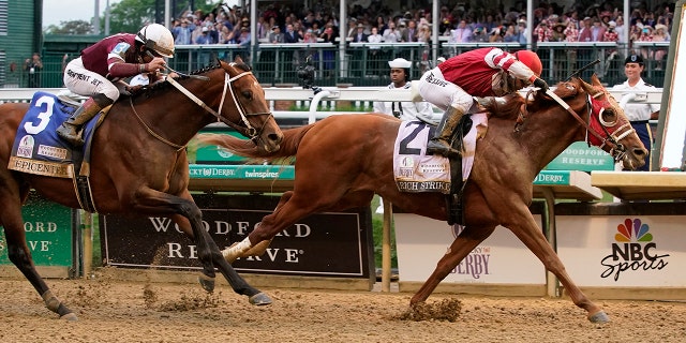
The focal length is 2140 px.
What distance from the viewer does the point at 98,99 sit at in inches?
638

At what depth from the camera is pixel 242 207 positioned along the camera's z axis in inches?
796

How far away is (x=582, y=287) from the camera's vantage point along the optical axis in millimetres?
18397

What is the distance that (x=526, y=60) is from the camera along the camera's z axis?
643 inches

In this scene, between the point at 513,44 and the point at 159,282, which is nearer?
the point at 159,282

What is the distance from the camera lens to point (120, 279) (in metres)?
20.8

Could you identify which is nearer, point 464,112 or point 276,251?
point 464,112

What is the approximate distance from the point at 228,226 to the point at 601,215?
3.80m

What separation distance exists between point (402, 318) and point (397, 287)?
3970mm

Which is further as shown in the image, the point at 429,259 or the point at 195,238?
the point at 429,259

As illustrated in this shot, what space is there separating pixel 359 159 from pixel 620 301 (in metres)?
2.98

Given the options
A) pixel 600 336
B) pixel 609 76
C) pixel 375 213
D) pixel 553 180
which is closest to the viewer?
pixel 600 336

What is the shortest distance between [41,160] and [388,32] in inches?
951

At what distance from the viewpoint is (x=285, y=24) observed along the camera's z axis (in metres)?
43.5

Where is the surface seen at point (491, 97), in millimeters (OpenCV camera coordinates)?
(1144, -574, 16510)

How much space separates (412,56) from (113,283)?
58.1ft

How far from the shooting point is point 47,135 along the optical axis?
16239mm

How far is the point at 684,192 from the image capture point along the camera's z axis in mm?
17657

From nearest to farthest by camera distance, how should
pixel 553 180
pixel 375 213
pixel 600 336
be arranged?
pixel 600 336 < pixel 553 180 < pixel 375 213

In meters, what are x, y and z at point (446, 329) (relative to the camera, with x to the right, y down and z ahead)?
(0.72, 1.11, 14.97)

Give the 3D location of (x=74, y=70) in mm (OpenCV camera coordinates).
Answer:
(-2074, -782, 16541)

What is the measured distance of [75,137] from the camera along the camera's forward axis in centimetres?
1598

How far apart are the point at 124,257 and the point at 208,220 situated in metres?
1.03
